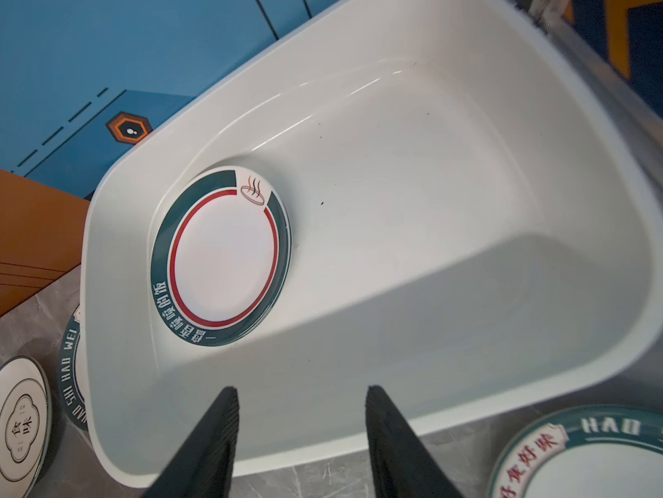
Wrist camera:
<question>does the gripper need to shift left to line up with the plate at pixel (221,253)
(Y/N)</question>
<answer>Y</answer>
<question>Tell me the sideways distance I'd have to cover to line up with the white bin at pixel (480,287).</question>
<answer>Right: 0.156 meters</answer>
<question>Work out how far the white bin at pixel (480,287) is from the camera's viewpoint.</question>
<answer>0.239 meters</answer>
<question>Ignoring left-right and up-down, how far ahead of the fingers along the gripper's pointing direction is the plate at pixel (221,253)?</question>
<answer>0.248 meters</answer>
